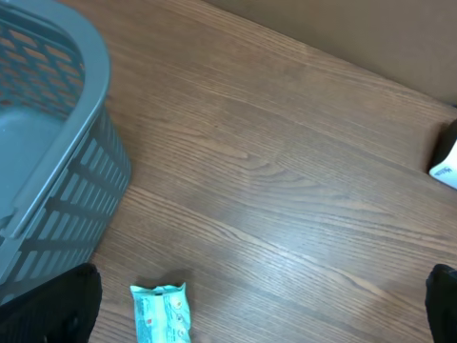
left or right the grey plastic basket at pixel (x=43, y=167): left
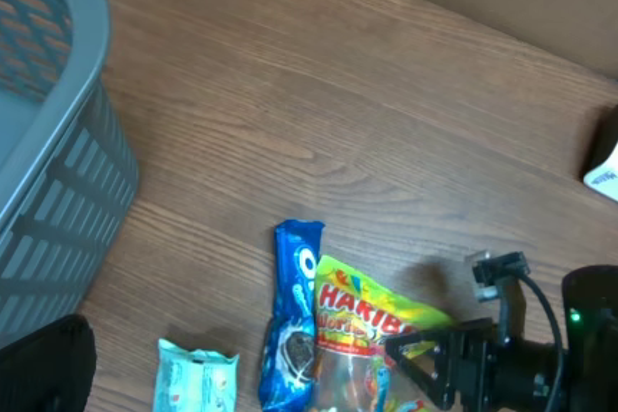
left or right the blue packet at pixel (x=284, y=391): left
